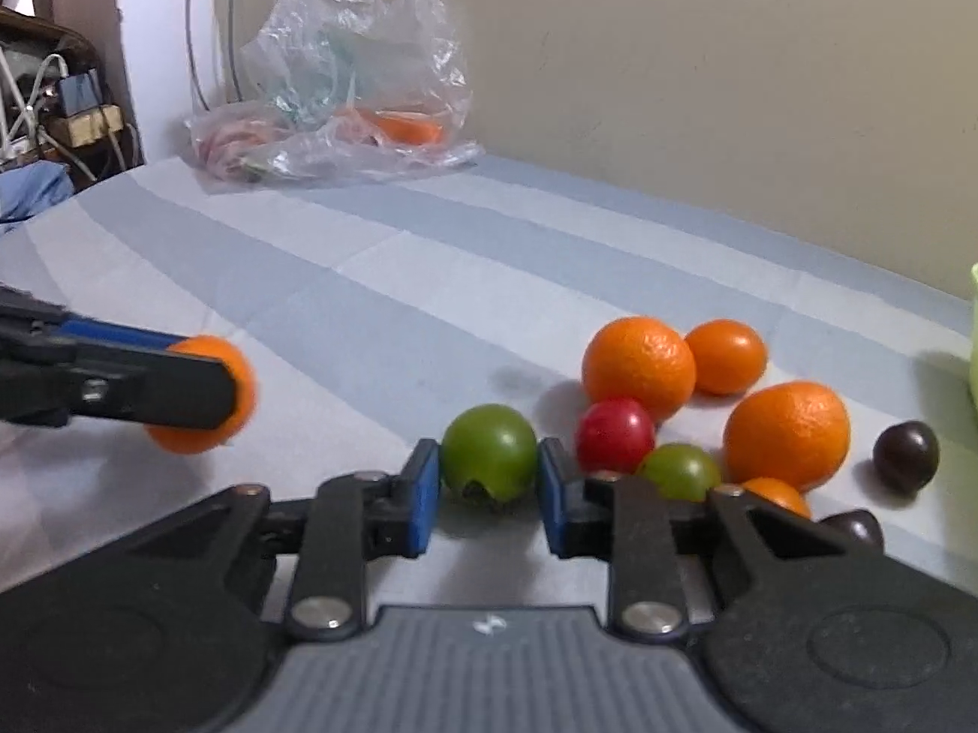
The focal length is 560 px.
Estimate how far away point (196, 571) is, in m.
0.061
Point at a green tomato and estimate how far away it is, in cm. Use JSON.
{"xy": [490, 453], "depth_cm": 13.9}
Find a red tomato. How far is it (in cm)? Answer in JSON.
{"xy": [614, 434], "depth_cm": 15.9}
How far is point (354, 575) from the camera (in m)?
0.067
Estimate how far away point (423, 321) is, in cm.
24.9
